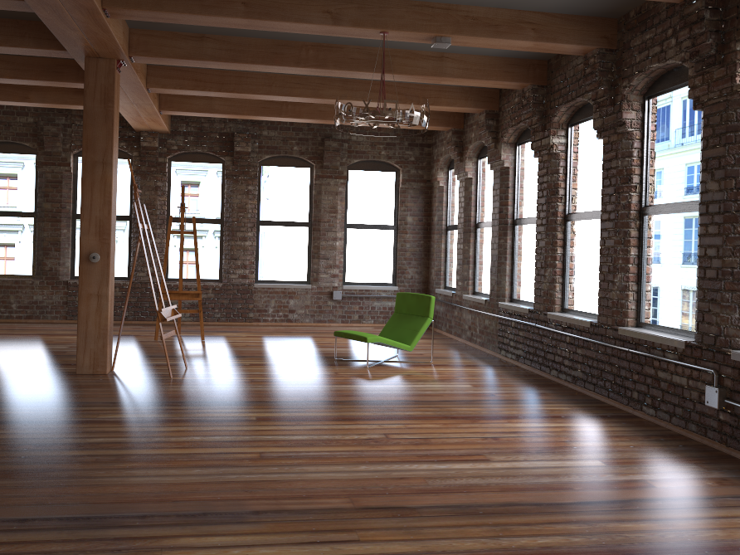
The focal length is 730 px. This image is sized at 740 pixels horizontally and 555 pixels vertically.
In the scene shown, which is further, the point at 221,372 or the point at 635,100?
the point at 221,372

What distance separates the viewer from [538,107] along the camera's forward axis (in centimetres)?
788

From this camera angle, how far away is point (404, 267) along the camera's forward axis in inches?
498

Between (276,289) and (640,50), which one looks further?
(276,289)

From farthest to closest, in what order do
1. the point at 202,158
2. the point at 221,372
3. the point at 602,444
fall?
the point at 202,158 → the point at 221,372 → the point at 602,444

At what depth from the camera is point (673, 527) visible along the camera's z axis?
3.59 metres

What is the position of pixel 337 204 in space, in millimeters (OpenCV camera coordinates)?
(-555, -1236, 12387)

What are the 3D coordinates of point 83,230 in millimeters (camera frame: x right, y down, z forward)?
(-2778, -458, 7073)

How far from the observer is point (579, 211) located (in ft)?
24.9

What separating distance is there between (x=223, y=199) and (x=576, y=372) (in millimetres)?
7044

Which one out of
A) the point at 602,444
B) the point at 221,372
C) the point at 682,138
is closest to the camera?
the point at 602,444

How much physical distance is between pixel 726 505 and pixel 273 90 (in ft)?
22.0

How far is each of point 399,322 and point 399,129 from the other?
2.94 m

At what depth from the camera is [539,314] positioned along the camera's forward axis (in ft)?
26.5

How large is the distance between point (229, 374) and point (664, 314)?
410cm

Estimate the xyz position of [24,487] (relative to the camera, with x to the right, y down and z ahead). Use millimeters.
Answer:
(-1796, 1090, 3833)

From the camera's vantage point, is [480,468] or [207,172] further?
[207,172]

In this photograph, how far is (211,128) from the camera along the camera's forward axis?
469 inches

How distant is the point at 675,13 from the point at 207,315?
28.2 feet

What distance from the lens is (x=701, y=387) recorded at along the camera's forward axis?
208 inches

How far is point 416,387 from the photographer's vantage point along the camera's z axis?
7003 mm

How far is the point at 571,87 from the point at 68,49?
15.9 feet

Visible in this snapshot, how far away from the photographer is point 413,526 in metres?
3.48
